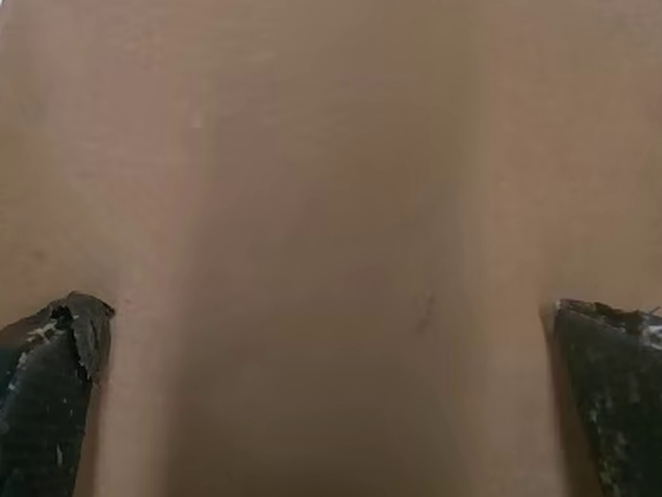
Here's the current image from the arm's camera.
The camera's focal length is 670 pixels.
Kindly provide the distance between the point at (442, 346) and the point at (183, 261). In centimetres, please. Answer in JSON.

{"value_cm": 4}

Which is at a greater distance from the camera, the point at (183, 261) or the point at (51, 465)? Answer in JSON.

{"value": "point at (183, 261)"}

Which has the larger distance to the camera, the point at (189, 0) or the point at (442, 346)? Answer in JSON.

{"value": "point at (189, 0)"}

